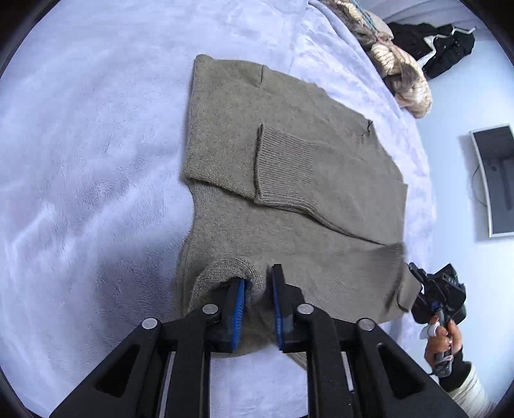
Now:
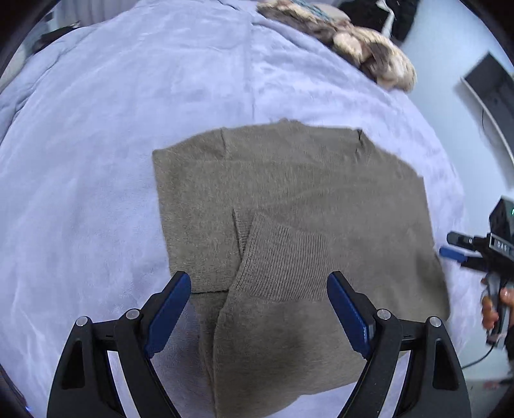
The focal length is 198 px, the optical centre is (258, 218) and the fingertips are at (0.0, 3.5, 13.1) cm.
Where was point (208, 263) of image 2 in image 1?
[226, 159]
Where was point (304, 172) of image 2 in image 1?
[321, 127]
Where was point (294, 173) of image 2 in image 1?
[314, 124]
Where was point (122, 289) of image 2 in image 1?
[116, 165]
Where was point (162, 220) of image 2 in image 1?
[187, 111]
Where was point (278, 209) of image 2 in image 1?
[296, 143]
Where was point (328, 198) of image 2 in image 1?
[334, 157]
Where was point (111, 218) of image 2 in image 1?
[133, 95]
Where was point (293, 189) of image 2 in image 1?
[310, 134]
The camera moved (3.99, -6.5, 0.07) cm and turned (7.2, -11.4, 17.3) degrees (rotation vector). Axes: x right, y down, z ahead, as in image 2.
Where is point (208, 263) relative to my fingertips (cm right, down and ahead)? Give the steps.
Match in image 1: (226, 159)
Lens distortion: small
Corrected for the turn = (226, 159) rotated by (-7.2, 11.4, -17.3) degrees = (254, 192)
Shift in y = 192 − 263 = -71 px
Pixels from centre = 192 − 218 = -26 px
Depth = (focal length × move down − pixels from centre × move ahead) ÷ shift = (198 × (-6.5) − (-26) × 0.07) ÷ (-71) = (-1287 − (-1.82)) ÷ (-71) = -1285.18 ÷ (-71) = 18.1 cm
Right of the camera ≈ -4.8 cm
Down from the camera ≈ 4.3 cm
Offset = (right, down, depth) − fingertips = (-4.8, 4.3, 18.1) − (0.0, 3.5, 13.1) = (-4.8, 0.8, 5.0) cm
Is that point where the fingertips would close? no
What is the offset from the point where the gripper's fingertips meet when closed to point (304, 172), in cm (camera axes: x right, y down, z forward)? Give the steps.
Match in image 1: (321, 127)
Lens distortion: too large to triangulate
Depth ≈ 24.4 cm
Right of the camera ≈ 5.9 cm
Down from the camera ≈ -6.0 cm
Offset = (right, down, depth) − fingertips = (5.9, -6.0, 24.4) − (0.0, 3.5, 13.1) = (5.9, -9.5, 11.3) cm
Is that point where the fingertips would close? no
